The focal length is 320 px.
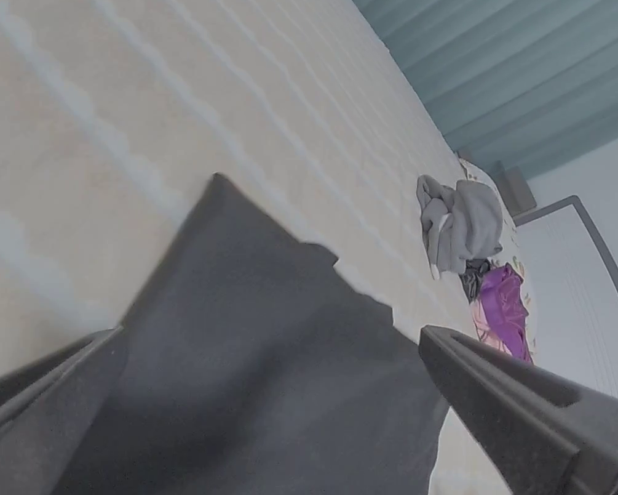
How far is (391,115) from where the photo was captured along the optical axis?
0.645 meters

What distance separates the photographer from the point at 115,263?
0.138 meters

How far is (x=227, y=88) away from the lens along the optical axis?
23.7cm

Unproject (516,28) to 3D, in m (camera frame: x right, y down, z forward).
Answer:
(0.977, -0.923, 1.093)

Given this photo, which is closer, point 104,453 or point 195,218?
point 104,453

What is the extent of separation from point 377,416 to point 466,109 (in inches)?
64.21

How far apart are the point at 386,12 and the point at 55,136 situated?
60.15 inches

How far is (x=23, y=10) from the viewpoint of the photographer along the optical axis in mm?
107

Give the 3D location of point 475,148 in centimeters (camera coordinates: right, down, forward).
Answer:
(92.1, -50.1, 159.2)

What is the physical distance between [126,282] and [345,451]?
177 mm

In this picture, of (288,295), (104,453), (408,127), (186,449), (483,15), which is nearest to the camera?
(104,453)

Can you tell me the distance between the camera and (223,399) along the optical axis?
152 mm

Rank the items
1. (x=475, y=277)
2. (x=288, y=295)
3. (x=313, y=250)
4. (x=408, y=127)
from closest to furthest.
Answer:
(x=288, y=295)
(x=313, y=250)
(x=475, y=277)
(x=408, y=127)

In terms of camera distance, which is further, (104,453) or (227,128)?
(227,128)

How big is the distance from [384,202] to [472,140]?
146.1 centimetres

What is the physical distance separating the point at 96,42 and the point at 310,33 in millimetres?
390

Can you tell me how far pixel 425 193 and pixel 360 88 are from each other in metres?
0.231

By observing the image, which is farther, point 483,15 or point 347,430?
point 483,15

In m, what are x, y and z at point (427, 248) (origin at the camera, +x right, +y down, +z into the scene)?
(0.190, 0.005, 0.510)

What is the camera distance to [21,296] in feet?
0.331

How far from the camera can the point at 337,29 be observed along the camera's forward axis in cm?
58.9

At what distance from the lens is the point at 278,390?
0.178m

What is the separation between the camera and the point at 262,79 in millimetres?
282
